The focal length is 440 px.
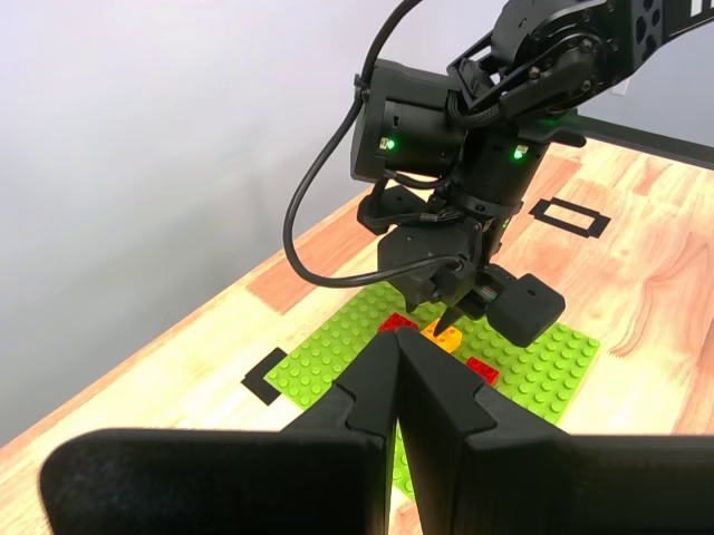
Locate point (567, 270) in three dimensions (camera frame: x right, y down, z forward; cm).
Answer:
(26.9, 0.5, 55.0)

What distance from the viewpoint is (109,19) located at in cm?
79.3

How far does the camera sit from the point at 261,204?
1.259m

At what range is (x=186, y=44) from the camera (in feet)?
3.003

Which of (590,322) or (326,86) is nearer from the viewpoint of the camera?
(590,322)

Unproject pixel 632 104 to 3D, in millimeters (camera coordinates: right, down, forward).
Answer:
(1453, -850, 2270)

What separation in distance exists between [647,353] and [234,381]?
0.432 metres

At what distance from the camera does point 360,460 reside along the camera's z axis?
0.113 feet

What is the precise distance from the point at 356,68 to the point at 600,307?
1.071 m

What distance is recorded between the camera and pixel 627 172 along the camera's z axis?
706 mm

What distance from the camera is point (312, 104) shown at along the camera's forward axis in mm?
1249

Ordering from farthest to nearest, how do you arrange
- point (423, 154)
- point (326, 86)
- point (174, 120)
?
point (326, 86) > point (174, 120) > point (423, 154)

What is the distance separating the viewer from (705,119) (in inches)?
85.49

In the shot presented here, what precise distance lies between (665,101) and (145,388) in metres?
2.681

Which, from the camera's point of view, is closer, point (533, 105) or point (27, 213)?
point (533, 105)

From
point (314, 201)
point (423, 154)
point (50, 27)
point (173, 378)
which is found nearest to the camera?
point (423, 154)

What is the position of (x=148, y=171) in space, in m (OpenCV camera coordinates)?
(-0.455, -0.212, 0.968)

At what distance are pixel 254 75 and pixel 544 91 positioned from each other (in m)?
0.952

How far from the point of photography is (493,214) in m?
0.327

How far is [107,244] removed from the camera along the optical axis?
3.157 ft

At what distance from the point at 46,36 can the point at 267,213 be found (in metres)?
0.658

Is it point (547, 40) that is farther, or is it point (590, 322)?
point (590, 322)

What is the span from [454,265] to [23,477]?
432mm
